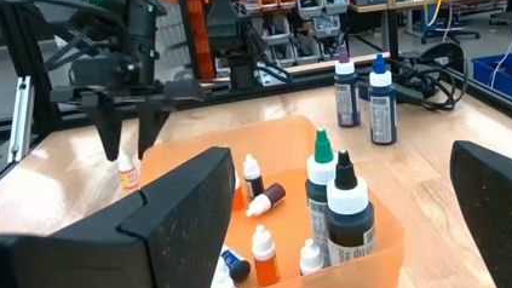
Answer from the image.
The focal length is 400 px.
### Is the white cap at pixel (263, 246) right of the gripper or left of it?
Left

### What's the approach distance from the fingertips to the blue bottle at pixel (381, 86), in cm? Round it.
36 centimeters

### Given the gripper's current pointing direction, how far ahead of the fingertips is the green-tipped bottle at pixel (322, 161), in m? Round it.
0.15 meters

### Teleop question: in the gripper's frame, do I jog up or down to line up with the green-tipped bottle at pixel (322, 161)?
Down

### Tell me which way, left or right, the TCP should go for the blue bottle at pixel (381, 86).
Right

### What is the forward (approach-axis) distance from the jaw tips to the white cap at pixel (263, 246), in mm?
140 millimeters

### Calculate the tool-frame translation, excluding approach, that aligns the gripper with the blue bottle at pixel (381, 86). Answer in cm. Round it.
Right: 8 centimeters, then down: 11 centimeters

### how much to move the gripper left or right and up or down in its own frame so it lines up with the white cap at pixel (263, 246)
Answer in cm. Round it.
Left: 4 centimeters, then down: 16 centimeters

